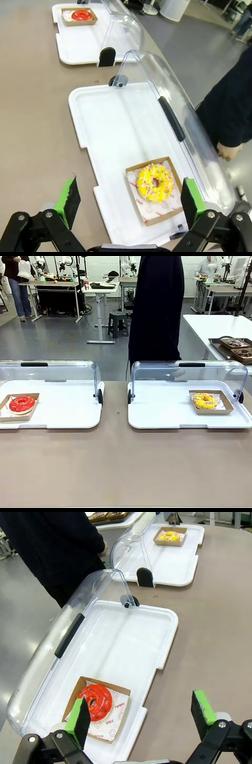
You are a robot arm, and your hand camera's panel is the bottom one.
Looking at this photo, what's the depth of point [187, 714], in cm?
38.7
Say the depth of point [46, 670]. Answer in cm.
33.6
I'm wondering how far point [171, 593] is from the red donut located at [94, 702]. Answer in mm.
408
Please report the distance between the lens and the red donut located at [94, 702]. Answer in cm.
42.0
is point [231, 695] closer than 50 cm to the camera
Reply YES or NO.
YES
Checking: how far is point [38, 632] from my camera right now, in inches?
81.5
